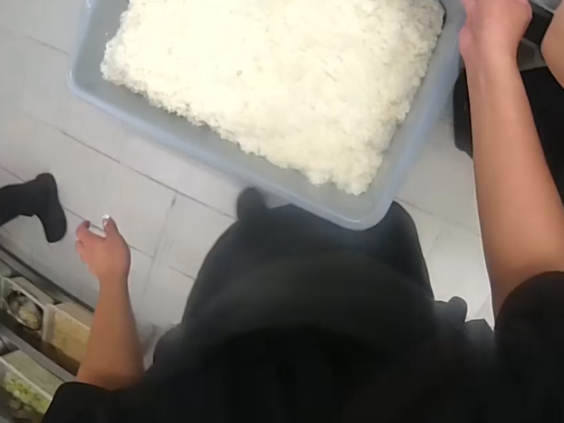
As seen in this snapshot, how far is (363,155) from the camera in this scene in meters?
0.70

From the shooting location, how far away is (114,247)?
2.065ft

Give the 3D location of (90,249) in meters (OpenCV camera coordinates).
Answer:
(-0.301, 0.066, 0.628)

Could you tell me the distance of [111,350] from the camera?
1.633 ft

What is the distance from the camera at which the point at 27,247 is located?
155.9 cm

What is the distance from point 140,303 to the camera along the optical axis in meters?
1.72

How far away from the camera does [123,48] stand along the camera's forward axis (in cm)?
69.9

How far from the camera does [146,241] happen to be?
160.0cm

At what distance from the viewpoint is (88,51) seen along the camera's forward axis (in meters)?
0.67

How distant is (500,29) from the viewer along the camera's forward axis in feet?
1.14
